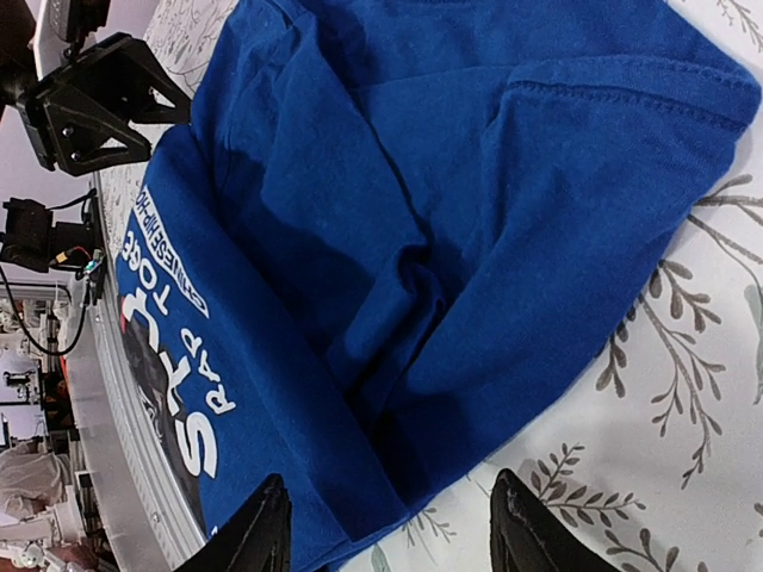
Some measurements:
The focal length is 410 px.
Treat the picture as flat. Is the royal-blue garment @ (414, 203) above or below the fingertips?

above

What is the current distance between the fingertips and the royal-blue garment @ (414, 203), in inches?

approx. 3.3 in

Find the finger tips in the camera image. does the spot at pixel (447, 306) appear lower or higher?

higher

